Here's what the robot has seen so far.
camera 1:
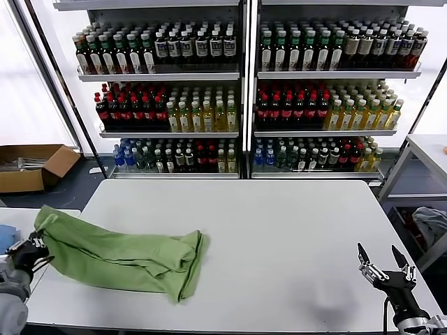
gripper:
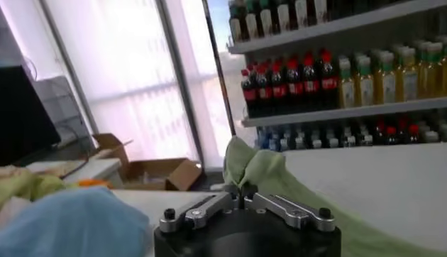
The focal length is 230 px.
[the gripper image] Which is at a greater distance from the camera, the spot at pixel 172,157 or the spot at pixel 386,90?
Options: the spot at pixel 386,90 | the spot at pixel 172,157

the spot at pixel 172,157

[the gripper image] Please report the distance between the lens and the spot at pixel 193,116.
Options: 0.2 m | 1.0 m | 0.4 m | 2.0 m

2.0 m

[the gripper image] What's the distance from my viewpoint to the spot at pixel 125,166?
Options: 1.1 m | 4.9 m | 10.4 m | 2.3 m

2.3 m

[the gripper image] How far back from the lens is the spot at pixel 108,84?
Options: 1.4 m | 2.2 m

2.2 m

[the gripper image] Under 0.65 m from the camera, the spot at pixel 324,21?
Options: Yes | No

No

